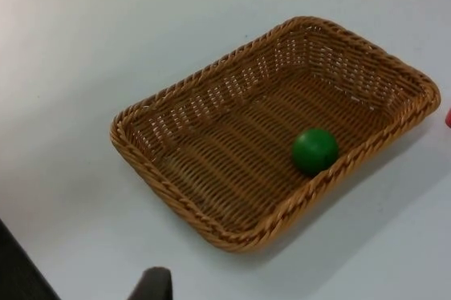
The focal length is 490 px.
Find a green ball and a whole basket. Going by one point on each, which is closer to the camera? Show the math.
Green ball: at (314, 150), depth ≈ 46.3 cm
Whole basket: at (274, 127), depth ≈ 53.8 cm
Depths: 46.3 < 53.8
Closer to the camera: green ball
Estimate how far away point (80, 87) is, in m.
0.60
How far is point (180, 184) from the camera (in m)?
0.49
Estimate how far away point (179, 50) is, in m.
0.65
